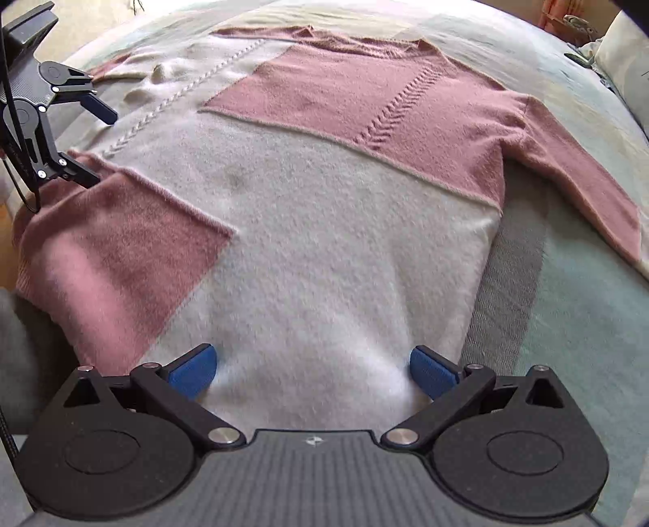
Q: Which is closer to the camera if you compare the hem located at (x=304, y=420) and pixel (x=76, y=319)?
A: hem located at (x=304, y=420)
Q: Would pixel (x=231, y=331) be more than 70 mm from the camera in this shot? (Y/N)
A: Y
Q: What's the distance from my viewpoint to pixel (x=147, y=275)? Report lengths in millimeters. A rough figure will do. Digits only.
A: 172
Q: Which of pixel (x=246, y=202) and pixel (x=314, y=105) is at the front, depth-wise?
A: pixel (x=246, y=202)
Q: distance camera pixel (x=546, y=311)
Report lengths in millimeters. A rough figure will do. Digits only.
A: 152
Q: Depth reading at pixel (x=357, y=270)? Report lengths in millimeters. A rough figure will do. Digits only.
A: 166
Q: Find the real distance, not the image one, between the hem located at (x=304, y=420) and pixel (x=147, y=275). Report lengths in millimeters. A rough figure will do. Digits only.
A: 129
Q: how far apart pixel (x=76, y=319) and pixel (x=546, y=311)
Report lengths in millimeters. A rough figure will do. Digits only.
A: 317
